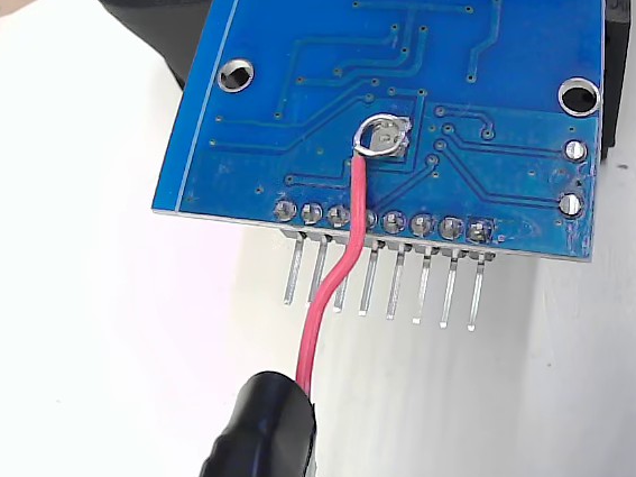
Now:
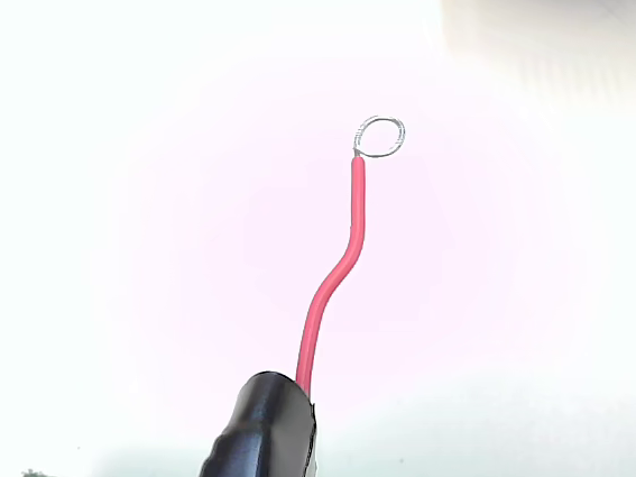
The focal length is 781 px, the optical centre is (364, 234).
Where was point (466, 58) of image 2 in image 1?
[255, 300]
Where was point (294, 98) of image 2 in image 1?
[72, 328]
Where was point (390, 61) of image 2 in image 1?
[170, 292]
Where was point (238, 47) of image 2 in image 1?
[33, 243]
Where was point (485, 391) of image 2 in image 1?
out of view
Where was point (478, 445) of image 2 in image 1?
out of view
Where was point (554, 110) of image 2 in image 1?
[348, 398]
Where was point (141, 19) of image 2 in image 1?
out of view
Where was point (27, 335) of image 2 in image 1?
out of view
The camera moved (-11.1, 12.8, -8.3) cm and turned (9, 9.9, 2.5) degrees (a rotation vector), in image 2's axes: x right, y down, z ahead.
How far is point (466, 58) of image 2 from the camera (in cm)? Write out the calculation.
Same point in image 1: (255, 300)
Lens distortion: small
Corrected for the turn = (255, 300) rotated by (-9, -9.9, -2.5) degrees = (113, 440)
Parallax in y = 440 - 58 = 382 px
Pixels from centre = 440 - 234 = 206 px
Depth = (focal length · move down - pixels from centre · move ahead) / parallax = (781 · 12.8 - 206 · (-8.3)) / 382 = (9996.8 - (-1709.8)) / 382 = 11706.6 / 382 = 30.6 cm
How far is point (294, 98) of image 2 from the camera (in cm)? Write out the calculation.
Same point in image 1: (72, 328)
Lens distortion: too large to triangulate
Depth ≈ 30.1 cm
